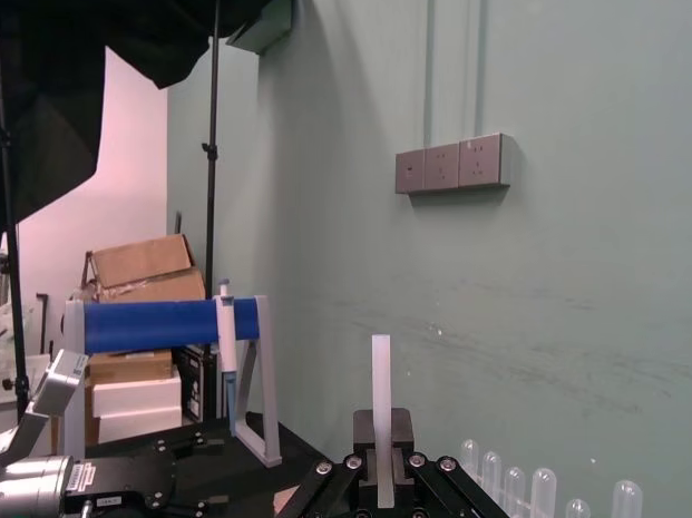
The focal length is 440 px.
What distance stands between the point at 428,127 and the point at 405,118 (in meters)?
0.076

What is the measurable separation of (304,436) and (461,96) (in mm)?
1030

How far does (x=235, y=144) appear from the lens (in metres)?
1.689

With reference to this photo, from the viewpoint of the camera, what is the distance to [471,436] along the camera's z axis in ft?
2.708

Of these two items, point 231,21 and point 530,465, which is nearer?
point 530,465

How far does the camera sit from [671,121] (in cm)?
56.8

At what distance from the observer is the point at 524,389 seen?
737mm

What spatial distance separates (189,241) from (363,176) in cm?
138.2

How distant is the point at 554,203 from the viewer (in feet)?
2.280

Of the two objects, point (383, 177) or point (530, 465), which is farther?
point (383, 177)

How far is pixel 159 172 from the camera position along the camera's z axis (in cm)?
244.9

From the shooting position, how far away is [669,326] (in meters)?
0.569

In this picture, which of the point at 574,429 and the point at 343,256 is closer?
the point at 574,429

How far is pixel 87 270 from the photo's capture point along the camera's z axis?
1.795 meters

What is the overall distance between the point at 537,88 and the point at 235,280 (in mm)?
1290

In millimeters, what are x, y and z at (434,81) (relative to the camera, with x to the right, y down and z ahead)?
(180, -361, 894)

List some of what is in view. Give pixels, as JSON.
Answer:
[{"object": "rod", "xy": [380, 406]}]

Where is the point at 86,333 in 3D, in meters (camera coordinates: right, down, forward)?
(-0.348, 0.100, 0.589)
